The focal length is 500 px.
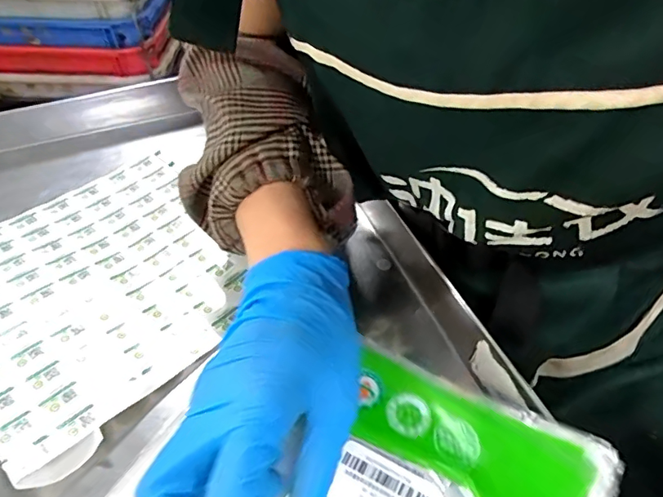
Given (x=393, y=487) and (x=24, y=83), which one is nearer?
(x=393, y=487)

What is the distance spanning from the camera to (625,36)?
0.164 meters

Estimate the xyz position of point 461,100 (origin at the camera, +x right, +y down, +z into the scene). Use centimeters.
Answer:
(5.3, -6.0, 20.4)

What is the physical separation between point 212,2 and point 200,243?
0.215 m

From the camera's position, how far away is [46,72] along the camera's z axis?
60.17 inches

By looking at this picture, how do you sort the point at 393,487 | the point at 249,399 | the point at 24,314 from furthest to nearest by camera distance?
1. the point at 24,314
2. the point at 393,487
3. the point at 249,399

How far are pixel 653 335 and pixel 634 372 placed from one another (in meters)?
0.031

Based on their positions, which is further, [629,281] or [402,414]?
[629,281]

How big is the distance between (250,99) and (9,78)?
166.7 cm

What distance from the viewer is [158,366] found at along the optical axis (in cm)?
31.4

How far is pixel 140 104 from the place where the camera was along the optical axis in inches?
19.31

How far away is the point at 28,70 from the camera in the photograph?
155.0 centimetres

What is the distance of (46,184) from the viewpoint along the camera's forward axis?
0.442m

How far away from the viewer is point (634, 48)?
166 millimetres

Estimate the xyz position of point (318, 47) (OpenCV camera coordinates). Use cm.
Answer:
(-0.6, -9.3, 23.3)

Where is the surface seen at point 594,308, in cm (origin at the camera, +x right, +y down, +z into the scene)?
(18.1, 4.2, 34.6)

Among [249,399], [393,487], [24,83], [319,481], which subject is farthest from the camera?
[24,83]

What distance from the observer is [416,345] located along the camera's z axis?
413mm

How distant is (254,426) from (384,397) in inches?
4.52

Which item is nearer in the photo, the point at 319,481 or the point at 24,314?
the point at 319,481

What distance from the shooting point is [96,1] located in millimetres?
1386

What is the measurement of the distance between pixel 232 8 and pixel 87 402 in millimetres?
231
